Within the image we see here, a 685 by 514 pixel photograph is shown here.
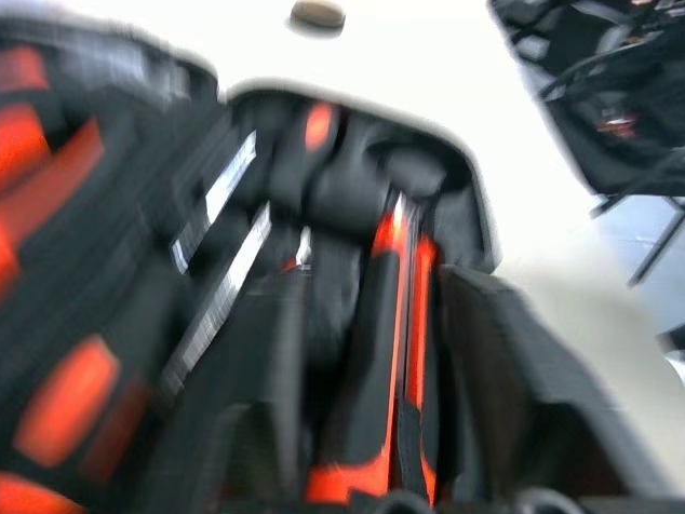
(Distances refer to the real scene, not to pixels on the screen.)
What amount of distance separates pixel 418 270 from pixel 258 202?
7.1 centimetres

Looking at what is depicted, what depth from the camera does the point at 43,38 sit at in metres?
0.212

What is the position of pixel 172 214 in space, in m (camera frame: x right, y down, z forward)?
(-0.063, -0.016, 0.159)

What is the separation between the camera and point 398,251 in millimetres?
168

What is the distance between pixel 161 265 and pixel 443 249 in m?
0.114

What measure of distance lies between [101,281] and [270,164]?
92 millimetres

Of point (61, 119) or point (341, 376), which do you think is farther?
point (61, 119)

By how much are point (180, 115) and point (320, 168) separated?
7.0 centimetres

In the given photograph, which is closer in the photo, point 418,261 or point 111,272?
point 111,272

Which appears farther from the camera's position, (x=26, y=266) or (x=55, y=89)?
(x=55, y=89)

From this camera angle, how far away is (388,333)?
13.8 cm

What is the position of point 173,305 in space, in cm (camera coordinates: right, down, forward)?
(-5.4, 1.6, 13.7)

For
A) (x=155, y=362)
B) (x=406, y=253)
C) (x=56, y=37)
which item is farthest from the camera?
(x=56, y=37)

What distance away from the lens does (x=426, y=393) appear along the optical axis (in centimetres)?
13.3

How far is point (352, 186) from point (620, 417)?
150 mm

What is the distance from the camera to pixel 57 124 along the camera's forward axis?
17.2 cm

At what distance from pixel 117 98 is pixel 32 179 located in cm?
6.2

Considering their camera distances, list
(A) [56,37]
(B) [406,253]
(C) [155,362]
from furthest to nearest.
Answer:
(A) [56,37] > (B) [406,253] > (C) [155,362]

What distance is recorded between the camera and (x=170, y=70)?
22.2cm

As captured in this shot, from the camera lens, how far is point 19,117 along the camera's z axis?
0.165m

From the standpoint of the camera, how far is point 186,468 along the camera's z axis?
6.4 centimetres

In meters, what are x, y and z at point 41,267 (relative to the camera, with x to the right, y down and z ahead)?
(-0.090, 0.003, 0.127)

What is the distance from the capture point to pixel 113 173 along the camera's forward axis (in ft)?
0.524
